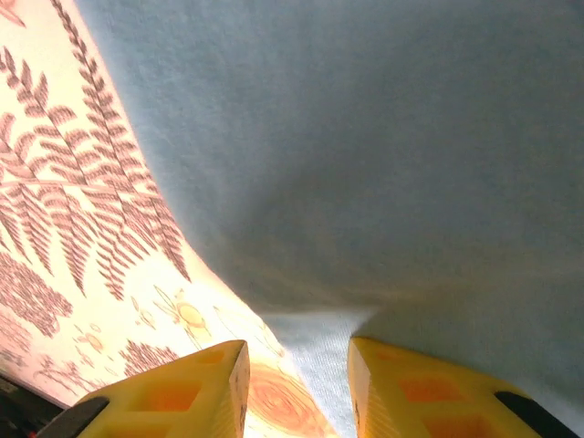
| lens-to-point at (222, 224) distance (mm) | 87 |
| real distance the point at (153, 173) to the point at (182, 170) (mm) | 11 |
| the point at (76, 333) camera range (mm) | 173 |
| camera proximity the point at (181, 227) vs the point at (547, 163) | point at (547, 163) |
